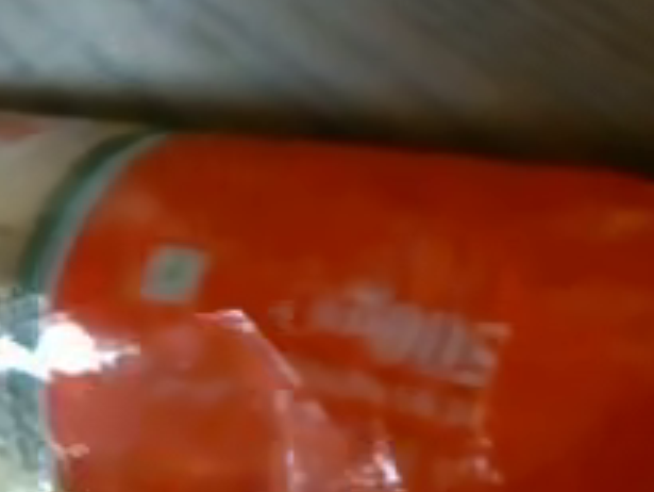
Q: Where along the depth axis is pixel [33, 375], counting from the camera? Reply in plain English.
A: From the lens, pixel [33, 375] is about 3.5 inches away.
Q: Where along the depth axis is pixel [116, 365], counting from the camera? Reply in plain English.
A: From the lens, pixel [116, 365] is about 3.3 inches away.
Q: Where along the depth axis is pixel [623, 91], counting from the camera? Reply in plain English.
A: From the lens, pixel [623, 91] is about 3.4 inches away.
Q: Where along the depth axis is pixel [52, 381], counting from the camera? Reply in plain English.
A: From the lens, pixel [52, 381] is about 3.5 inches away.
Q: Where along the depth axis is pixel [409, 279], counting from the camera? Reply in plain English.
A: From the lens, pixel [409, 279] is about 2.9 inches away.
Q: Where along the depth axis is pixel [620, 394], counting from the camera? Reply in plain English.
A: From the lens, pixel [620, 394] is about 2.5 inches away.
